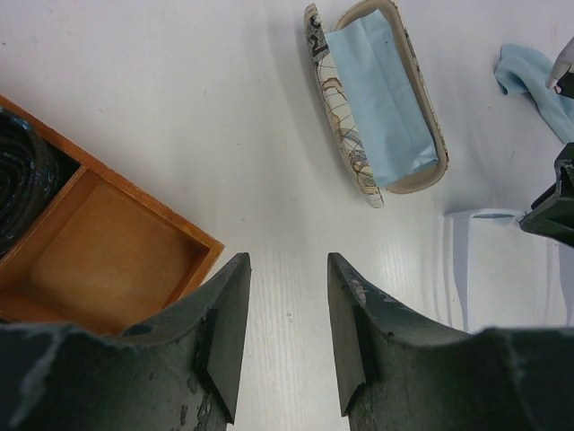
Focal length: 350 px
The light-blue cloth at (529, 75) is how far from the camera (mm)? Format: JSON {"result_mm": 372}
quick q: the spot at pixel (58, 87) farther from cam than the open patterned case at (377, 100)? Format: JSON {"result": false}
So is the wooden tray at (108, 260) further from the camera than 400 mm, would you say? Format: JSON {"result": false}
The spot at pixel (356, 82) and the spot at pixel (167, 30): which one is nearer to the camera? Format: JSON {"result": "spot at pixel (167, 30)"}
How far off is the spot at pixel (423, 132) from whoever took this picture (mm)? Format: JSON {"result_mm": 279}
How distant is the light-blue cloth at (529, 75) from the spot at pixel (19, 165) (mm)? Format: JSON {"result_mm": 460}
